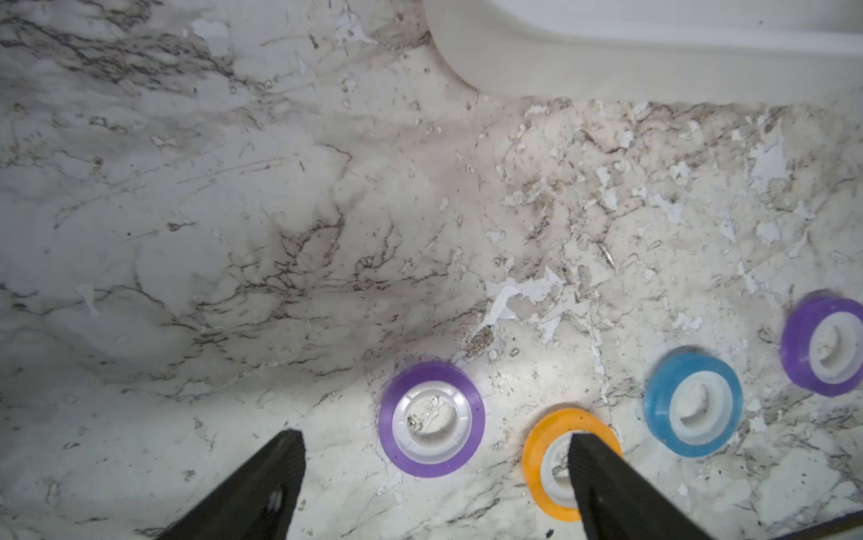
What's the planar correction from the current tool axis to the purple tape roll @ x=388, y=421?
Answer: left: 23mm / down: 39mm
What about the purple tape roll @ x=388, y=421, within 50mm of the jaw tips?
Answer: no
